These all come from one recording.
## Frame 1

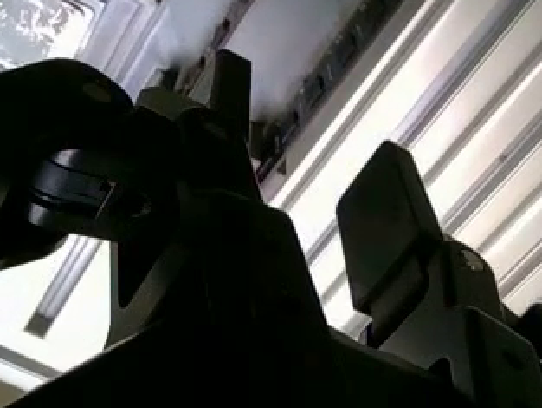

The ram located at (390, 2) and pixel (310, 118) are 46 millimetres apart.
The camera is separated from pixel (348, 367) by 84 millimetres.
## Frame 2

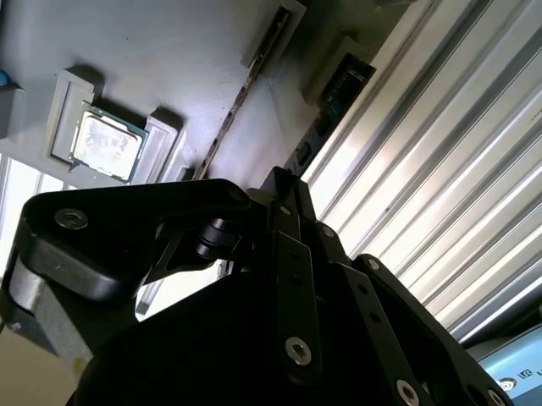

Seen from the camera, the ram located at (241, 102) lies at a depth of 184 millimetres.
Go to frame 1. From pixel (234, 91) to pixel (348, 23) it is 101 millimetres.
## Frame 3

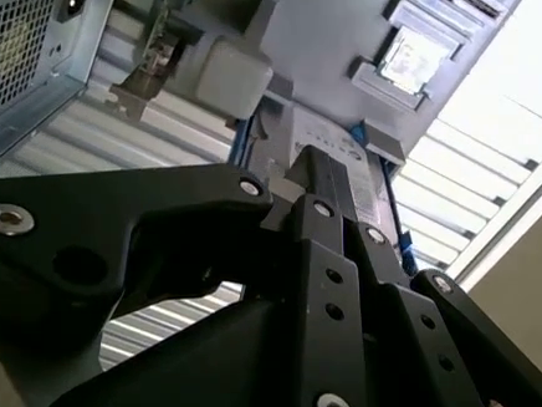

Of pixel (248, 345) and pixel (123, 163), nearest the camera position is pixel (248, 345).
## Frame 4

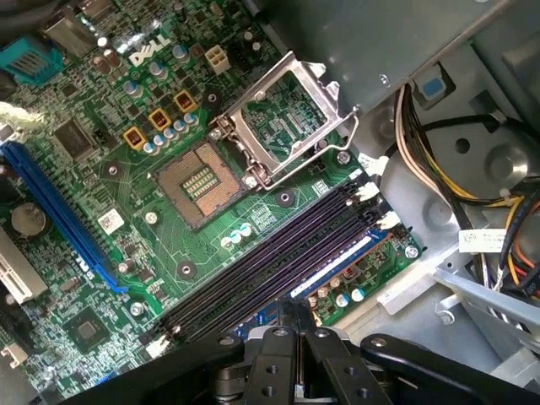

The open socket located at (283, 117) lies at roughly 204 millimetres from the camera.
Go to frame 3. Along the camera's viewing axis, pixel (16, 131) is 287 millimetres out.
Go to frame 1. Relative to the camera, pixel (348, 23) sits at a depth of 221 millimetres.
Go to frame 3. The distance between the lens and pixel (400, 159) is 341 millimetres.
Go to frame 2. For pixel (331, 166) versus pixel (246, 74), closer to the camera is pixel (246, 74).
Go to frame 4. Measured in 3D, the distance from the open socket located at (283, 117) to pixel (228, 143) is 38 millimetres.
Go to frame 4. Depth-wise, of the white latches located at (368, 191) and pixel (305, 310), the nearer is pixel (305, 310).
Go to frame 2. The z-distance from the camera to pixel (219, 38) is 169 millimetres.
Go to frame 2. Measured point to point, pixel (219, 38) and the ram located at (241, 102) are 33 millimetres apart.
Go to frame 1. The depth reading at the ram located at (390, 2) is 198 millimetres.
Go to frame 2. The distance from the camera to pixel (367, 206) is 226 millimetres.
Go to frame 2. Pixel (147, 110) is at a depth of 188 millimetres.
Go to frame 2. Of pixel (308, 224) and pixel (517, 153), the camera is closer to pixel (308, 224).
